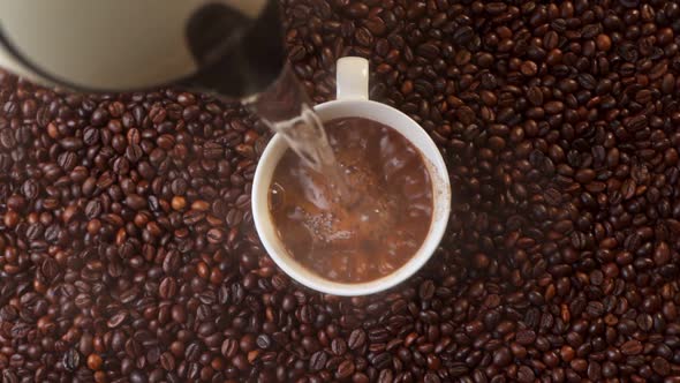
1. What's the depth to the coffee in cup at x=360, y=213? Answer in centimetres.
52.3 cm.
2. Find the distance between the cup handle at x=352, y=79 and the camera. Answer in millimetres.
524 mm.
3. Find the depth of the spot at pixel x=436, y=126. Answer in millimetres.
572 mm.
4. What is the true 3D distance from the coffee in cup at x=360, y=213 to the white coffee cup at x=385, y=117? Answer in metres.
0.048 m.
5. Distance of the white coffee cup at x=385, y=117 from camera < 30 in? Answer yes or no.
Yes.
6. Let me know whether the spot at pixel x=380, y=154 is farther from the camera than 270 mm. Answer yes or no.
Yes.
